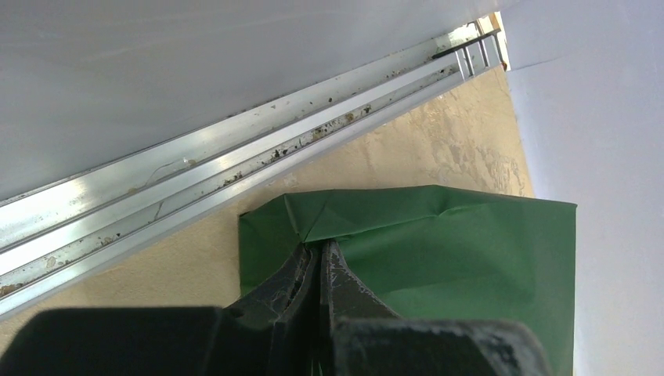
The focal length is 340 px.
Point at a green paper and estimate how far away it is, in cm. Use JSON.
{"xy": [460, 254], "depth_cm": 19.7}
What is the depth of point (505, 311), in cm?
20.2
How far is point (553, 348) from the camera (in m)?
0.212
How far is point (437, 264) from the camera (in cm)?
19.2
